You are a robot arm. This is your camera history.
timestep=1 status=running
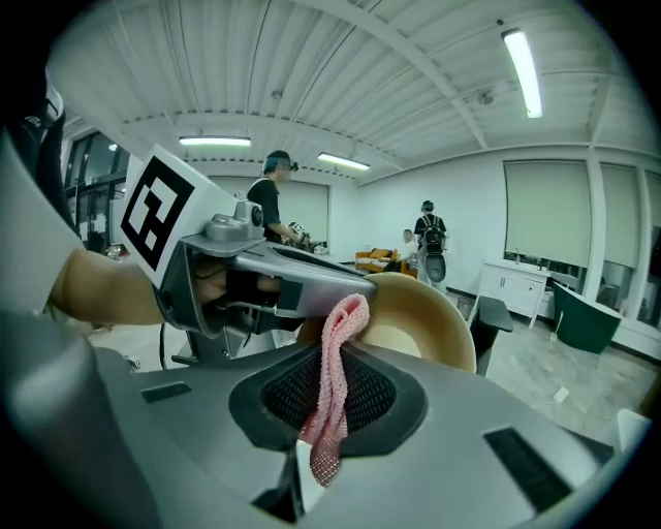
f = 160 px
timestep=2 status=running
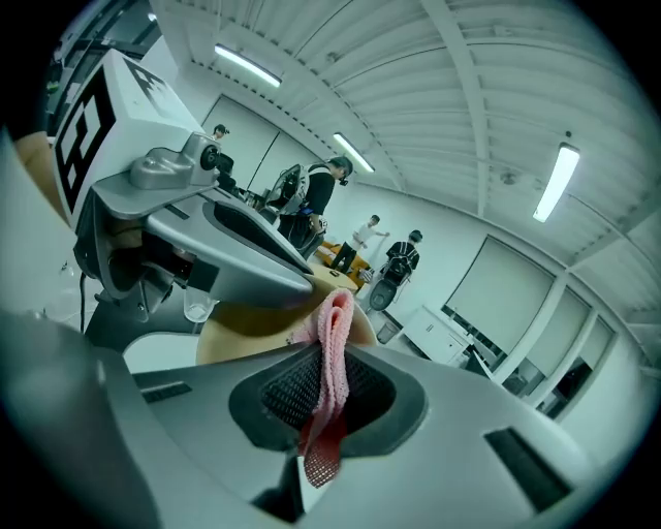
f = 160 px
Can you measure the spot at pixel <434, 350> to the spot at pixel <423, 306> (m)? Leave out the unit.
0.8
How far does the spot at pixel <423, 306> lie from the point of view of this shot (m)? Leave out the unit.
2.4
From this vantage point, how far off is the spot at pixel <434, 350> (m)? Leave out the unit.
2.0
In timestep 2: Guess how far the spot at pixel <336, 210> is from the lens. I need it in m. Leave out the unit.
4.9
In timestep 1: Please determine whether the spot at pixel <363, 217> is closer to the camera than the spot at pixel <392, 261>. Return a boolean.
false
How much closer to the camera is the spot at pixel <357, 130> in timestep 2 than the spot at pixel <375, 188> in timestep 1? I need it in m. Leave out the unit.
2.1
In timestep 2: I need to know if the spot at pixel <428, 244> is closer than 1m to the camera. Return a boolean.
false
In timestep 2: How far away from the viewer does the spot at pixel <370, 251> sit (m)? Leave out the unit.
3.9
